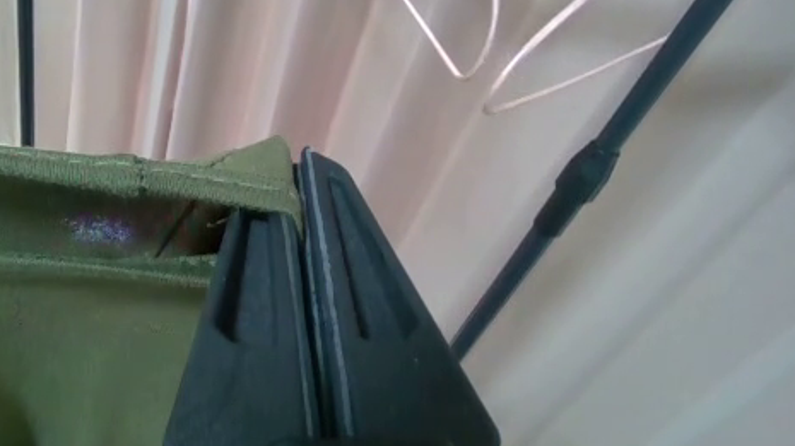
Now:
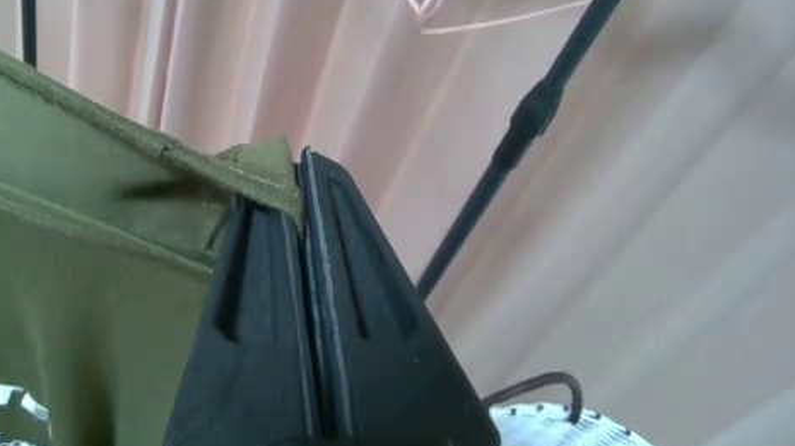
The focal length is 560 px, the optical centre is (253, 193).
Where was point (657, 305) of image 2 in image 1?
[700, 369]
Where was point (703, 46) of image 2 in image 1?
[760, 95]
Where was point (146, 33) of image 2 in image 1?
[149, 67]
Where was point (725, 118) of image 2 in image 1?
[783, 173]
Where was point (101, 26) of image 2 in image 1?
[102, 59]
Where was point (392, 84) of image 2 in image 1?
[411, 127]
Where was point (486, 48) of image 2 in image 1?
[515, 92]
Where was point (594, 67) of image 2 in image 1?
hidden
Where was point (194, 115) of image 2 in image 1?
[198, 153]
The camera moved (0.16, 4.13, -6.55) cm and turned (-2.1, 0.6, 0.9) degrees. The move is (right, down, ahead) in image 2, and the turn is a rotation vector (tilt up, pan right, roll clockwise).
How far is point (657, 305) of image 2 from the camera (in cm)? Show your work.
Match in image 1: (700, 369)
Lens distortion: small
Without the rotation = (700, 369) rotated by (2.1, -0.6, -0.9) degrees = (688, 339)
Shift in y = 339 - 305 = 34 px
Pixels from centre = 339 - 193 = 146 px
Depth = (focal length * move down - pixels from centre * move ahead) / shift = (560 * 4.13 - 146 * (-6.55)) / 34 = (2312.8 - (-956.3)) / 34 = 3269.1 / 34 = 96.1 cm
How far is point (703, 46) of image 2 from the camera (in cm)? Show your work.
Match in image 1: (760, 95)
Lens distortion: small
Without the rotation = (760, 95) rotated by (2.1, -0.6, -0.9) degrees = (751, 67)
Shift in x = 751 - 703 = 48 px
Pixels from centre = 751 - 253 = 498 px
Depth = (focal length * move right - pixels from centre * move ahead) / shift = (560 * 0.16 - 498 * (-6.55)) / 48 = (89.6 - (-3261.9)) / 48 = 3351.5 / 48 = 69.8 cm
